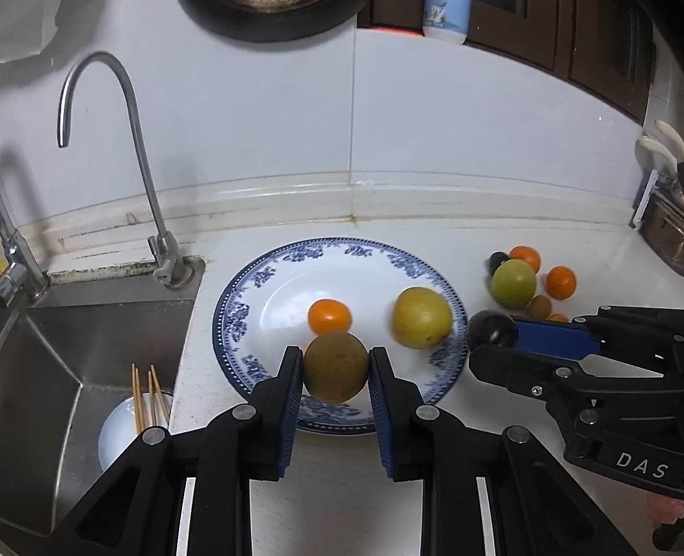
**Question:** Next: depth of pixel (x=579, y=223) minus depth of pixel (x=190, y=342). Answer in inches. Digits only.
**Answer:** 8.6

**Question:** Depth reading at pixel (x=283, y=289) (inches)? Digits only.
**Answer:** 11.3

**Question:** Let me know the depth of pixel (x=411, y=519). Answer in inches. Digits only.
**Answer:** 5.5

**Question:** What depth does the camera see pixel (x=351, y=221) at (inches)? Digits only.
**Answer:** 15.7

**Question:** pixel (x=262, y=212) vs pixel (x=387, y=53), which is further away
**Answer:** pixel (x=262, y=212)

